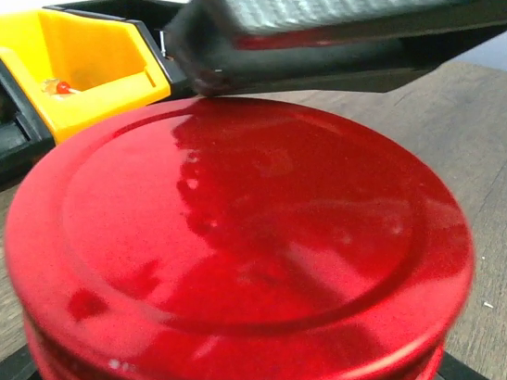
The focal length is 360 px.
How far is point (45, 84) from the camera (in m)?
0.40
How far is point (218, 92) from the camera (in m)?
0.08
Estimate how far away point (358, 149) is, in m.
0.06
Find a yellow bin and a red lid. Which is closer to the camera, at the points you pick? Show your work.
Yellow bin: pixel (102, 57), depth ≈ 35.5 cm
Red lid: pixel (221, 248), depth ≈ 4.8 cm
Compare the depths: 4.8 < 35.5
Answer: red lid
